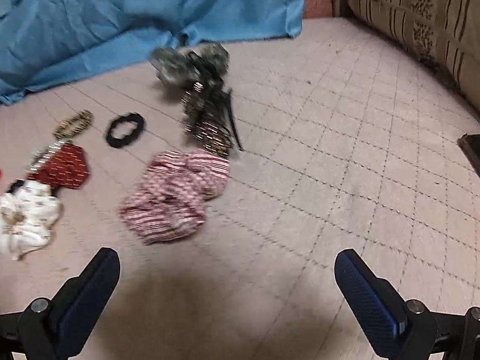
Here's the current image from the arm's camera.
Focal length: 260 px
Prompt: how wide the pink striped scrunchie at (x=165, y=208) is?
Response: Maybe 8.8 centimeters.

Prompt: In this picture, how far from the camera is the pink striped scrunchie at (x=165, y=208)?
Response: That's 18.1 centimeters.

